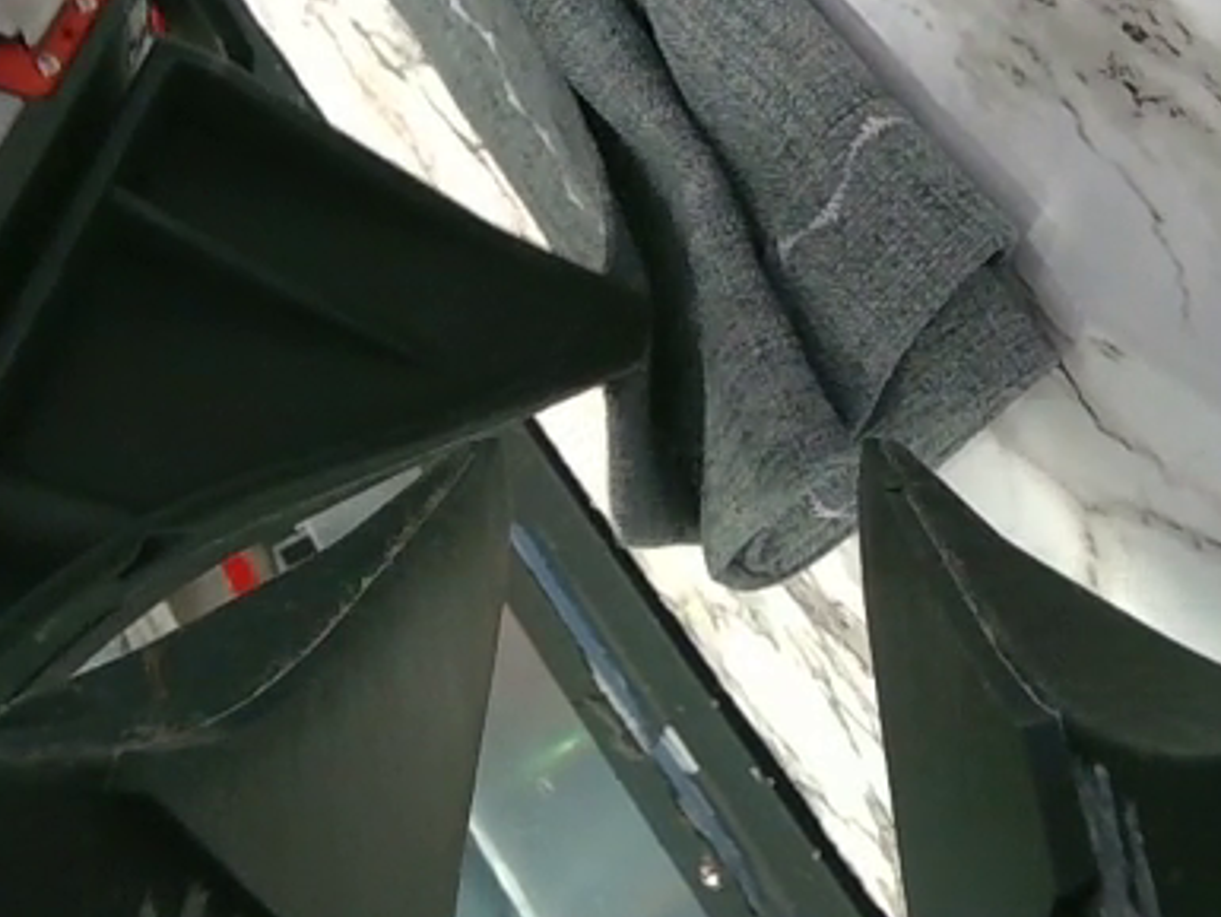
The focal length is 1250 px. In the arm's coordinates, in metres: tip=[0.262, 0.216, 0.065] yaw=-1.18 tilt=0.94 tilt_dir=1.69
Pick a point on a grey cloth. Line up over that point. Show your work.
Grey cloth: at (670, 106)
Spot straight below the gripper: (860, 371)
Offset right in the picture: about -0.048 m
Offset up in the picture: about 0.018 m
Picture right, in the arm's axes = (cos(yaw), sin(yaw)) = (cos(-1.18), sin(-1.18)) = (0.381, -0.925)
Picture up, in the arm's axes = (-sin(yaw), cos(yaw)) = (0.925, 0.381)
Move = offset right * picture right + offset up * picture up = -0.048 * (0.381, -0.925) + 0.018 * (0.925, 0.381) = (-0.002, 0.051) m
Goal = tip + move = (0.262, 0.216) + (-0.002, 0.051) = (0.260, 0.267) m
Length of the move = sqrt((-0.002)^2 + 0.051^2) = 0.051 m
Lined up to begin with (within 0.02 m)? 0.051 >= 0.02, so no
